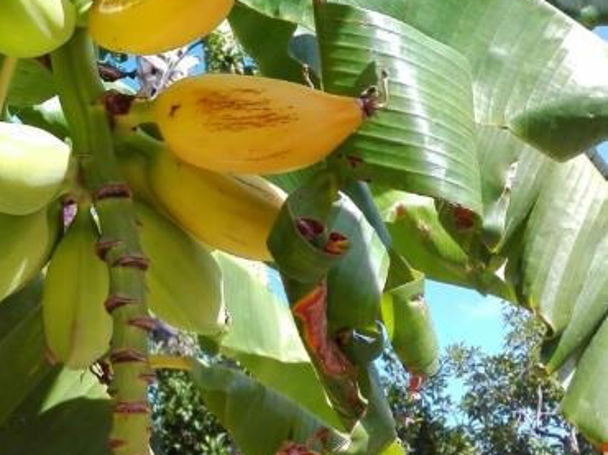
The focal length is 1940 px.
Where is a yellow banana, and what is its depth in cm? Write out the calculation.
Pixel: (252, 122)
Edge pixels: (124, 119), (360, 125)
Size in the image = sqrt((360 - 124)^2 + (125 - 119)^2) = 236 px
True size ≈ 13.8 cm
Distance from the camera = focal length * true size / size in the image = 1940 * 13.8 / 236 = 113.4 cm
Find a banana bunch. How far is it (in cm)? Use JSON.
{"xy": [32, 18], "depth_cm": 112.1}
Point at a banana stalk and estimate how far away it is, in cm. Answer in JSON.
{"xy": [124, 358], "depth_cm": 104.6}
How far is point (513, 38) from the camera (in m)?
1.523
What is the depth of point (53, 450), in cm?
138.5
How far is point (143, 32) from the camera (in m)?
1.172
